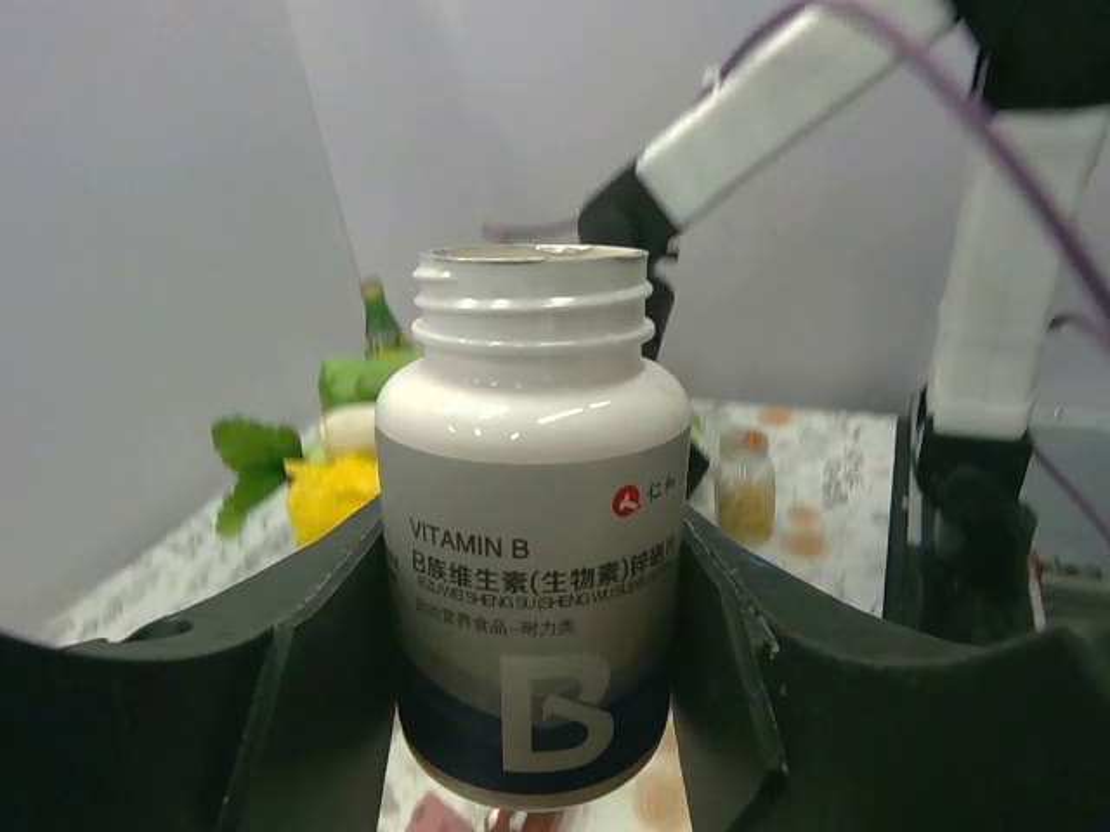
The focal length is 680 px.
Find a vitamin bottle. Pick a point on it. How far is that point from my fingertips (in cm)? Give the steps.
Where the fingertips would meet: pixel (535, 504), depth: about 14.9 cm
Vitamin bottle: pixel (533, 441), depth: about 8.7 cm
Forward = object depth - fingertip depth = 8.7 - 14.9 = -6.2 cm
Right of the fingertips: about 0.0 cm
Down from the fingertips: about -1.6 cm
Total distance = sqrt(forward^2 + right^2 + down^2) = sqrt((-6.2)^2 + 0.0^2 + (-1.6)^2) = 6.4 cm
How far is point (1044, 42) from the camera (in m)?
0.323
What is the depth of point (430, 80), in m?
0.817
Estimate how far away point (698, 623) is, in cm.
10.3
